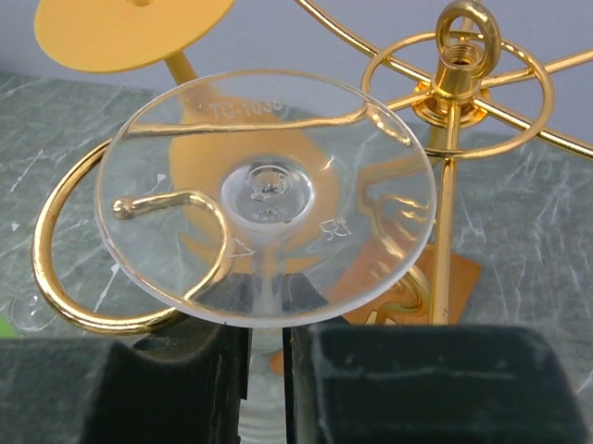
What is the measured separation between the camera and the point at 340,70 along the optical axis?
0.497 metres

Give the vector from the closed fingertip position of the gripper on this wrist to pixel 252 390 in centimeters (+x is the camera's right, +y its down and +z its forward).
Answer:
(-3.4, 14.8, 24.4)

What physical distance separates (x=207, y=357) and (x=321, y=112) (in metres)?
0.075

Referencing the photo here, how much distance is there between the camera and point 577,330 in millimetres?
383

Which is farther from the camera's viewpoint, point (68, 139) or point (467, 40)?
point (68, 139)

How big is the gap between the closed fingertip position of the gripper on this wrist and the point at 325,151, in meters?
0.058

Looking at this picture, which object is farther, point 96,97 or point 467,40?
point 96,97

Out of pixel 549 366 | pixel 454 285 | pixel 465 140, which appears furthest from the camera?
pixel 465 140

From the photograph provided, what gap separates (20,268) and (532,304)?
1.933 feet

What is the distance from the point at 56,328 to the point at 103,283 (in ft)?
0.227

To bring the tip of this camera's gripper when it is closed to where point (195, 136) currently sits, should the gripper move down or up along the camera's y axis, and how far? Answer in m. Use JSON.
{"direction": "up", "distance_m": 0.041}

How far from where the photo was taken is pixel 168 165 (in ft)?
0.340

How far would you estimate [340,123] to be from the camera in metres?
0.111

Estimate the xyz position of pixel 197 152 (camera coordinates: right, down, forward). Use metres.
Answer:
(-0.026, -0.019, 0.107)

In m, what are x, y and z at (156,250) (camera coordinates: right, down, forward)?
(-0.032, 0.006, 0.090)

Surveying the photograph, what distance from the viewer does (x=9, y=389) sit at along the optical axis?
3.1 centimetres

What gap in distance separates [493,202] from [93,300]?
475 mm

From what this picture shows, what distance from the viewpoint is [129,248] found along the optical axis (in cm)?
8.9

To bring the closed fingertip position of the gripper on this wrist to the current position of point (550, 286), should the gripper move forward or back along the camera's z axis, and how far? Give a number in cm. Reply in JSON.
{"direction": "forward", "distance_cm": 25.7}

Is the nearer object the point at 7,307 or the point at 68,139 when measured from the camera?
the point at 7,307

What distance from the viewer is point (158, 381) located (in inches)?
1.78

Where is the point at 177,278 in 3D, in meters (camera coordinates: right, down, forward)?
(-0.026, 0.012, 0.086)

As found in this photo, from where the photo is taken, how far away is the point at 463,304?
1.274 ft

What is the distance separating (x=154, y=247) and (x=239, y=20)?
0.460 meters

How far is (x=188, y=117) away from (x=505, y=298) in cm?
39.4

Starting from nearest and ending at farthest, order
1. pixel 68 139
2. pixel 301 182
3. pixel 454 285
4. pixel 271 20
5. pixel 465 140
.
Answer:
pixel 301 182, pixel 454 285, pixel 271 20, pixel 465 140, pixel 68 139

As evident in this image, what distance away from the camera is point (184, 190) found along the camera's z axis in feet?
0.331
